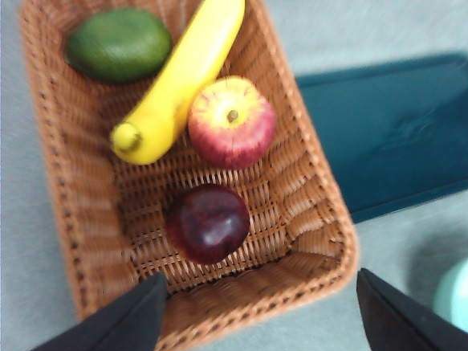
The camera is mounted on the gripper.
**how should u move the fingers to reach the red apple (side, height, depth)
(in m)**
left by 0.024, up by 0.025, forward by 0.168

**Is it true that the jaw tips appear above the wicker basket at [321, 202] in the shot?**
no

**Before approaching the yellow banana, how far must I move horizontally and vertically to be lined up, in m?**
left by 0.067, up by 0.056

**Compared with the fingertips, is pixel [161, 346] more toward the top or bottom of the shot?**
bottom

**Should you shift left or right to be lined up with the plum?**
left

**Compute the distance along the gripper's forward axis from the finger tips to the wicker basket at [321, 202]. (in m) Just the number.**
0.162

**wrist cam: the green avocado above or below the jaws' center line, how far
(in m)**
up by 0.080

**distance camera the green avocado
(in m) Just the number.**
0.289

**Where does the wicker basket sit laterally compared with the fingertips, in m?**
right by 0.045

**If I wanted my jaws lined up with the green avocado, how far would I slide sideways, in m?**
left by 0.114

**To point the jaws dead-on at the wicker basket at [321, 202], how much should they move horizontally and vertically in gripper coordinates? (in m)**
right by 0.045, down by 0.036

